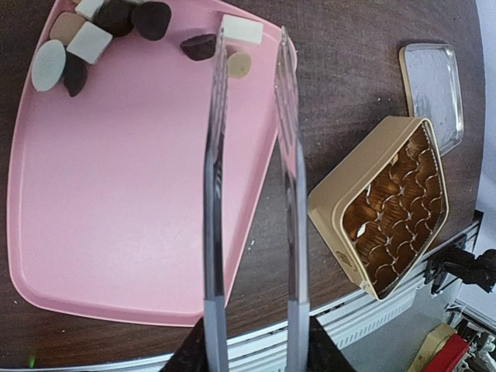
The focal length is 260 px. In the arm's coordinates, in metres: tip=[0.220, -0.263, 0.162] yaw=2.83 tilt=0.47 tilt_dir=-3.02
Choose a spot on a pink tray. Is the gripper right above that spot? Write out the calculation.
Pink tray: at (105, 207)
Spot straight below the gripper: (187, 217)
Error right in the picture ≈ -0.072 m
Error up in the picture ≈ 0.017 m
Picture right, in the arm's axes = (cos(yaw), sin(yaw)) = (cos(2.83), sin(2.83)) = (-0.952, 0.307)
Picture up, in the arm's axes = (-sin(yaw), cos(yaw)) = (-0.307, -0.952)
Move = error right × picture right + error up × picture up = -0.072 × (-0.952, 0.307) + 0.017 × (-0.307, -0.952) = (0.063, -0.038) m
New position = tip + move = (0.220, -0.263) + (0.063, -0.038) = (0.283, -0.301) m
Distance to move = √(0.063² + (-0.038)²) = 0.074 m
Lined up (within 0.02 m)? 0.074 ≥ 0.02, so no
